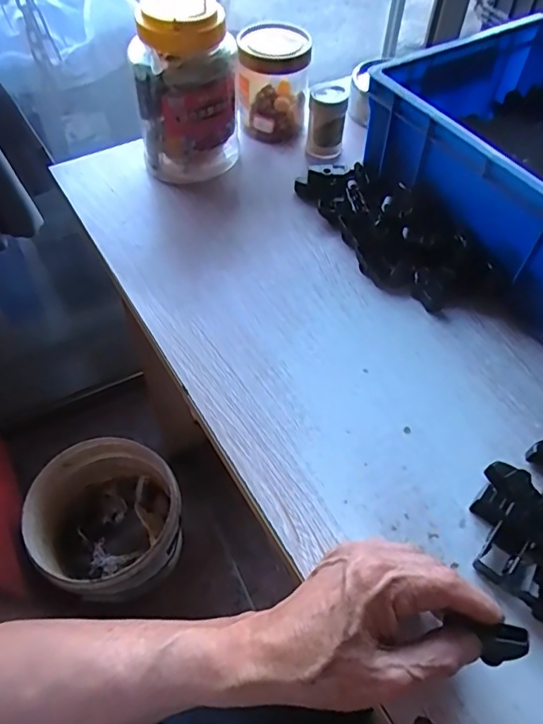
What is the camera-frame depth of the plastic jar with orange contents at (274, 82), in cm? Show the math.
Opposite edges: (274, 22), (274, 143)
Physical span across the line of sight ≈ 14.9 cm
Apparent span = 143 - 22 = 121 px
Focal length ≈ 520 px
Distance = focal length * physical span / apparent span = 520 * 14.9 / 121 = 64.0 cm
